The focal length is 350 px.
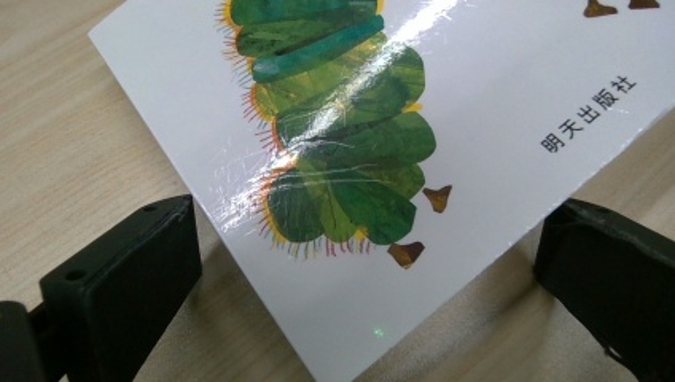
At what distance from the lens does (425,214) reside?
0.264 ft

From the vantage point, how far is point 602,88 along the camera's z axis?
0.263 ft

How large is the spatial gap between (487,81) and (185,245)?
0.272 feet

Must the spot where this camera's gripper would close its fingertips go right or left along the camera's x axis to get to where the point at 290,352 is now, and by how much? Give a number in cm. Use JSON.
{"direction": "left", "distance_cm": 2.2}

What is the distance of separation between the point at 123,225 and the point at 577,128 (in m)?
0.101

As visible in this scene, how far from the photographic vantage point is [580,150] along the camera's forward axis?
3.07 inches

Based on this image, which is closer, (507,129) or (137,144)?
(507,129)

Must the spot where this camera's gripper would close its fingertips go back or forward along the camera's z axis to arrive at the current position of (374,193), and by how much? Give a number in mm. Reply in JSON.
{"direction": "back", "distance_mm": 30}

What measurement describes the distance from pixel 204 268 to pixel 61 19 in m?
0.119

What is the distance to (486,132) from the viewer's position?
0.274 feet

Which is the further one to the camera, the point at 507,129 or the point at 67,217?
the point at 67,217

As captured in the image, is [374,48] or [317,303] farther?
[374,48]

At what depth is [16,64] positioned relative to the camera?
0.126 meters

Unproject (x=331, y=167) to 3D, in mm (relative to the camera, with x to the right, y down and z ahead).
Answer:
(-1, -6, 86)

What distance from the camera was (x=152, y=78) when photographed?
10.1cm

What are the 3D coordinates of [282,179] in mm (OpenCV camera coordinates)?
(-14, -3, 87)

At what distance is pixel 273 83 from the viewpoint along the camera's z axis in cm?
9.5

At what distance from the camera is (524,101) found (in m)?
0.084

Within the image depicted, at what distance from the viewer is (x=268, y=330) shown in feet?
0.296

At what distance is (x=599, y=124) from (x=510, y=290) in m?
0.046

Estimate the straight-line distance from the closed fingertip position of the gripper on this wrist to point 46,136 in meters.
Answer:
0.109

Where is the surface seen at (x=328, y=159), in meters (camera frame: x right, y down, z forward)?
(-0.002, -0.008, 0.087)

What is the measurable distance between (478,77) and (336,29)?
0.042 metres

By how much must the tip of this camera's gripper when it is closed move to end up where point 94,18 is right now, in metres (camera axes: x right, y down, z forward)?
(-0.105, -0.075, 0.021)

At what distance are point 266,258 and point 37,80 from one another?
0.385ft
